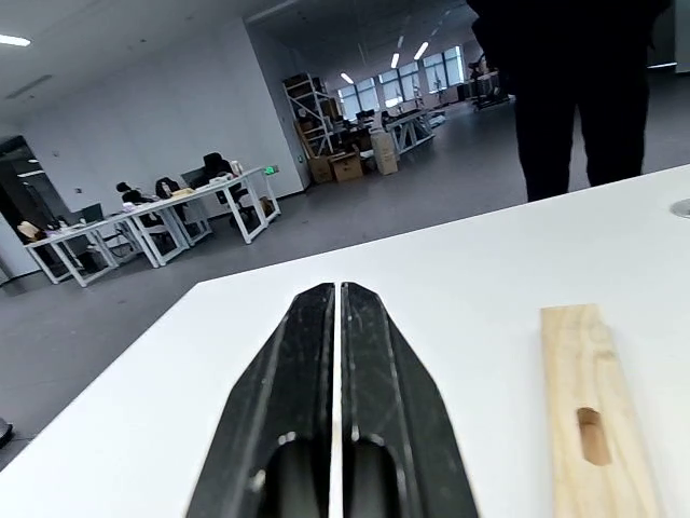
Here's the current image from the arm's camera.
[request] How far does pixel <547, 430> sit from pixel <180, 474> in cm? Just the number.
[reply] 23.8
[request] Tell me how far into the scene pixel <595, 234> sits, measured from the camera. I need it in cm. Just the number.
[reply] 34.5
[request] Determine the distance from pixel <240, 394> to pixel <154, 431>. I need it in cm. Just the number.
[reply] 28.5
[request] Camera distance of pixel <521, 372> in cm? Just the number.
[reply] 21.7
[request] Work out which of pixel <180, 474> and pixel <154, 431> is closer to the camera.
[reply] pixel <180, 474>
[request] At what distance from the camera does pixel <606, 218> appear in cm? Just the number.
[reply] 36.7
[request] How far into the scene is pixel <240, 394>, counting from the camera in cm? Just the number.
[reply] 6.0
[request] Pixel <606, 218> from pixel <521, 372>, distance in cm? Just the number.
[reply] 26.5
